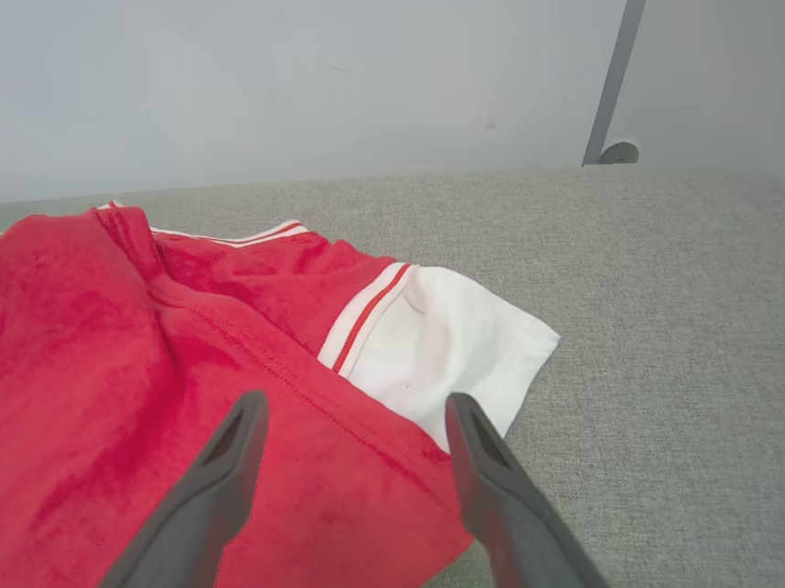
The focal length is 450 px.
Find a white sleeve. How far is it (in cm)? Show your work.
Pixel: (449, 339)
Edges: (372, 314), (521, 402)
Size in the image = √((521 − 372)² + (402 − 314)²) = 173 px
Actual size ≈ 7.9 cm
Depth = focal length × actual size / size in the image = 450 × 7.9 / 173 = 20.5 cm
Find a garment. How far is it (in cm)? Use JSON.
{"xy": [37, 387], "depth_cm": 18.5}
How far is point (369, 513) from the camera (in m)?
0.156
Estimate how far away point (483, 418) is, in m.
0.096
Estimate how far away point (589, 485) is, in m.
0.176
